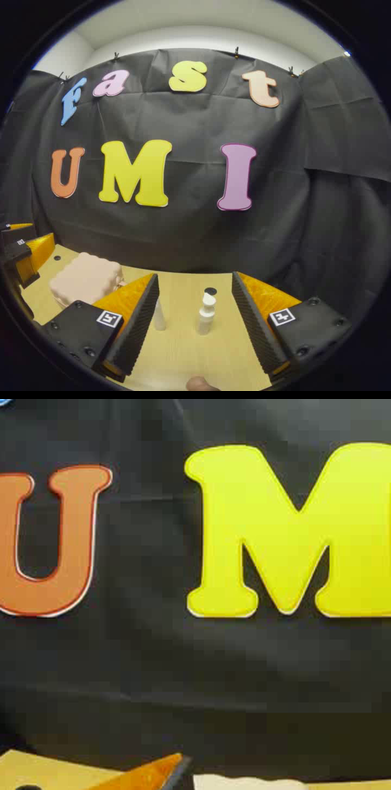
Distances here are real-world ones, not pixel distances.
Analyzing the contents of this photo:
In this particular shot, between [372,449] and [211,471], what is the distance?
0.248m

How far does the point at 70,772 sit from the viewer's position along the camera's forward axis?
0.704 m

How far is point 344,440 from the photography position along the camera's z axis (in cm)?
55.3

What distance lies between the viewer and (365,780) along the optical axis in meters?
0.623

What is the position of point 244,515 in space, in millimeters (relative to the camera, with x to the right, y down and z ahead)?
(69, -131, 598)

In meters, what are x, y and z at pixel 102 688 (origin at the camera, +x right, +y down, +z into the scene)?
(-0.165, 0.179, 0.685)

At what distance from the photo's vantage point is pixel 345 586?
56.9cm

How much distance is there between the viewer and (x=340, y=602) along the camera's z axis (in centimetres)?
57.3

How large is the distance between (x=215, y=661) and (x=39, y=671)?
0.326 m

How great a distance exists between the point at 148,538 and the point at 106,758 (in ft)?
1.503

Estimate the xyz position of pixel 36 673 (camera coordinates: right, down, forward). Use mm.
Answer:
(-298, 159, 709)

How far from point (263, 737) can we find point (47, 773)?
1.383 ft

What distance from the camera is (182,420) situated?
2.020 feet

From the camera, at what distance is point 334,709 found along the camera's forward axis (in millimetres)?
605

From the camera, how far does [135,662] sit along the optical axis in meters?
0.666

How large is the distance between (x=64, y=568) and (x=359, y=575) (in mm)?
476

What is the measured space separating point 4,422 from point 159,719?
69.6 cm

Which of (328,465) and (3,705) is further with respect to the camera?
(3,705)

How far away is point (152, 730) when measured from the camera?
682mm

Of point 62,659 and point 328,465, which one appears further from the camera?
point 62,659
